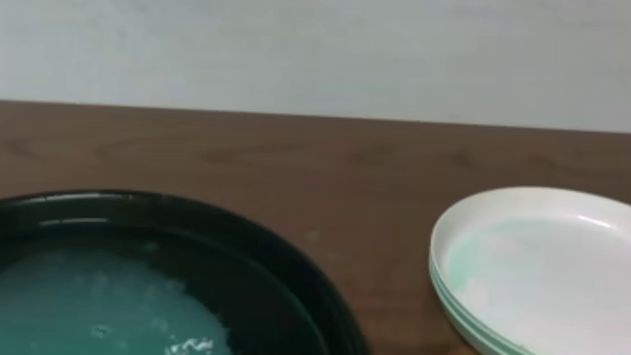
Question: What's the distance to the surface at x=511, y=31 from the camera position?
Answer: 559 mm

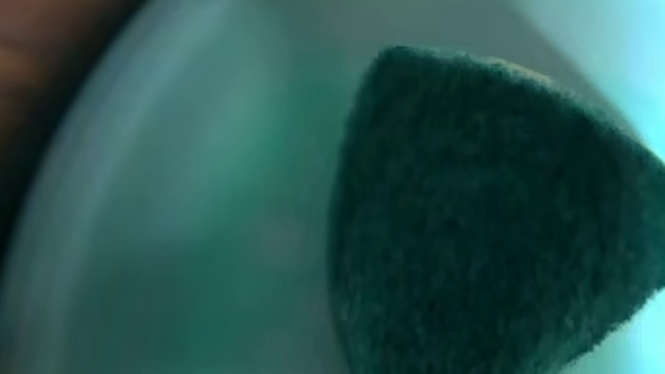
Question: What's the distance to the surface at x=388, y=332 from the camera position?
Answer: 83 mm

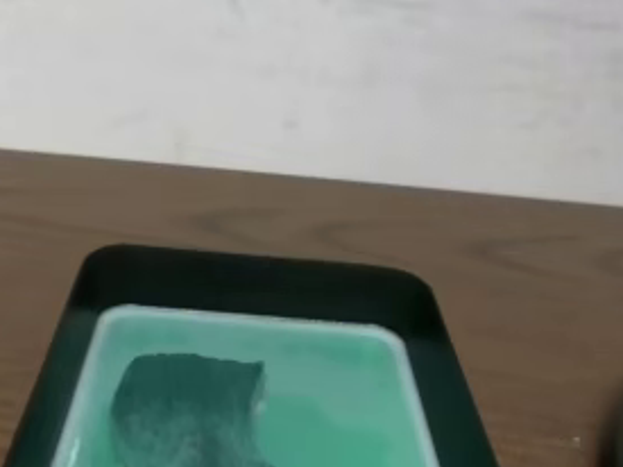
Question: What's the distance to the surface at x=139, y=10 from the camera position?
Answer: 547 mm

